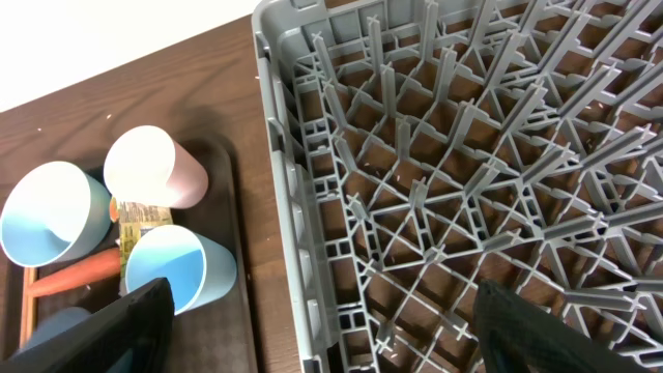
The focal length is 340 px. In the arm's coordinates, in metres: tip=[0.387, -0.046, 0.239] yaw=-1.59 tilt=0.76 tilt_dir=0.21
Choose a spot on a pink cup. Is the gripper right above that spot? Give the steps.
Pink cup: at (137, 174)
Where the gripper would land: (381, 296)
Error right in the image ≈ -0.242 m
Error up in the image ≈ 0.118 m
Image right, in the arm's axes = (cos(yaw), sin(yaw)) = (cos(-1.59), sin(-1.59)) = (-0.019, -1.000)
Image up, in the arm's axes = (-sin(yaw), cos(yaw)) = (1.000, -0.019)
Move = error right × image right + error up × image up = -0.242 × (-0.019, -1.000) + 0.118 × (1.000, -0.019) = (0.123, 0.240) m
New position = tip + move = (0.387, -0.046) + (0.123, 0.240) = (0.510, 0.194) m
Length of the move = √(0.123² + 0.240²) = 0.270 m
Lined up (within 0.02 m)? 0.270 ≥ 0.02, so no
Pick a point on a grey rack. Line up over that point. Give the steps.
Grey rack: at (463, 113)
Where the gripper would land: (381, 296)
Error right in the image ≈ 0.076 m
Error up in the image ≈ 0.141 m
Image right, in the arm's axes = (cos(yaw), sin(yaw)) = (cos(-1.59), sin(-1.59)) = (-0.019, -1.000)
Image up, in the arm's axes = (-sin(yaw), cos(yaw)) = (1.000, -0.019)
Move = error right × image right + error up × image up = 0.076 × (-0.019, -1.000) + 0.141 × (1.000, -0.019) = (0.140, -0.079) m
New position = tip + move = (0.387, -0.046) + (0.140, -0.079) = (0.527, -0.125) m
Length of the move = √(0.140² + (-0.079)²) = 0.161 m
Already lined up (within 0.02 m)? 0.161 ≥ 0.02, so no
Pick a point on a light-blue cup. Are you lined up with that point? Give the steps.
Light-blue cup: at (176, 255)
Where the gripper would land: (381, 296)
Error right in the image ≈ -0.196 m
Error up in the image ≈ 0.036 m
Image right, in the arm's axes = (cos(yaw), sin(yaw)) = (cos(-1.59), sin(-1.59)) = (-0.019, -1.000)
Image up, in the arm's axes = (-sin(yaw), cos(yaw)) = (1.000, -0.019)
Move = error right × image right + error up × image up = -0.196 × (-0.019, -1.000) + 0.036 × (1.000, -0.019) = (0.040, 0.195) m
New position = tip + move = (0.387, -0.046) + (0.040, 0.195) = (0.427, 0.149) m
Length of the move = √(0.040² + 0.195²) = 0.199 m
Lined up (within 0.02 m)? 0.199 ≥ 0.02, so no
